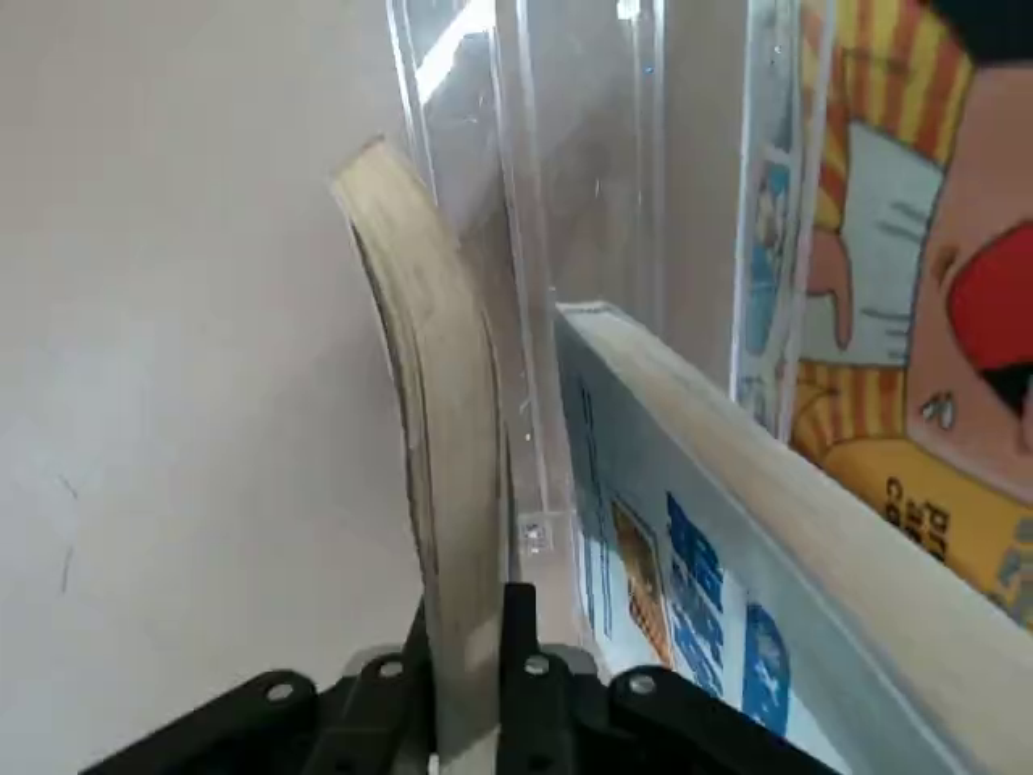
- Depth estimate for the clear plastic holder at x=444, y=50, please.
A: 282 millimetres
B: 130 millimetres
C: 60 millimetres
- A: 282 millimetres
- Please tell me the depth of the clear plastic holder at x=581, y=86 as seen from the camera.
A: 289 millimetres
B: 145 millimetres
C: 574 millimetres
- A: 289 millimetres
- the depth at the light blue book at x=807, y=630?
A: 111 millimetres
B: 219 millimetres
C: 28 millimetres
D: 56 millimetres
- A: 111 millimetres
